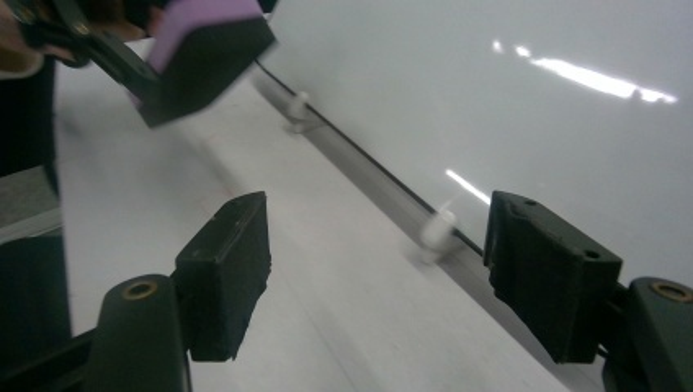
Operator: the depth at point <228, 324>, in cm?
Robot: It's 7.0 cm away.
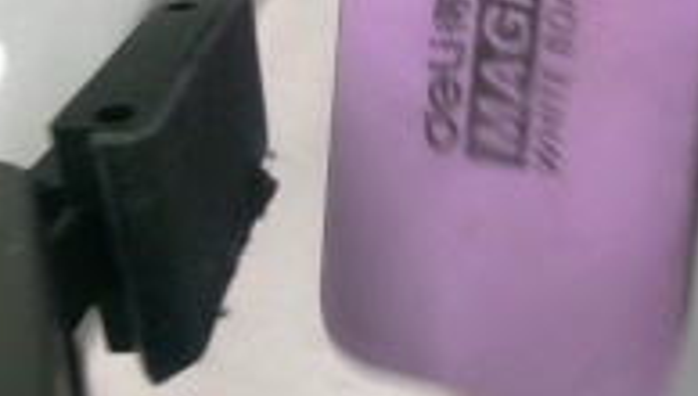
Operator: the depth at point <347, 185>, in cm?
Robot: It's 10.6 cm away.
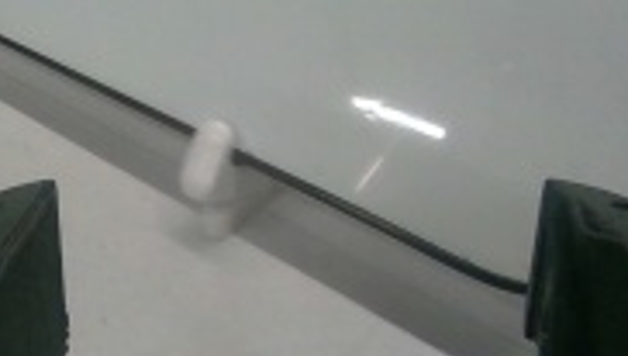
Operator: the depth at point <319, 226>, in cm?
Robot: It's 22.3 cm away.
